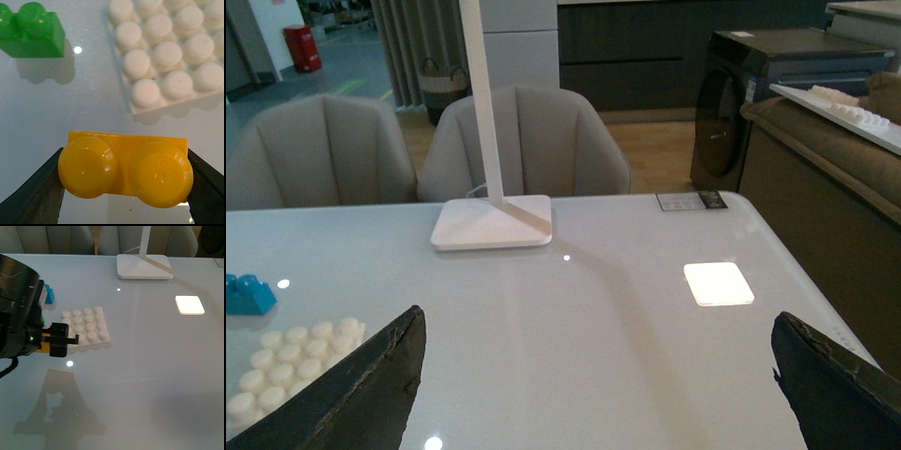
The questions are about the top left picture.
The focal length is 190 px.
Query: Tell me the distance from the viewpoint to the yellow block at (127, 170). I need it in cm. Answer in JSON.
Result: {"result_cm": 8.8}
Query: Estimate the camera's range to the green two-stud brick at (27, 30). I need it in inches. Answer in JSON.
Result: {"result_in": 6.4}
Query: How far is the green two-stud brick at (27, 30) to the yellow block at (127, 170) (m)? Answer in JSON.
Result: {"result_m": 0.150}
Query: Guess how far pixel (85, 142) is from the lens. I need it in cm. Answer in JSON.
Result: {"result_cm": 7.9}
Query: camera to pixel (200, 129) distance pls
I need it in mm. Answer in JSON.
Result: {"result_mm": 196}
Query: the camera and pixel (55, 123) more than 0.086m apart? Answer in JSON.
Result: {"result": true}
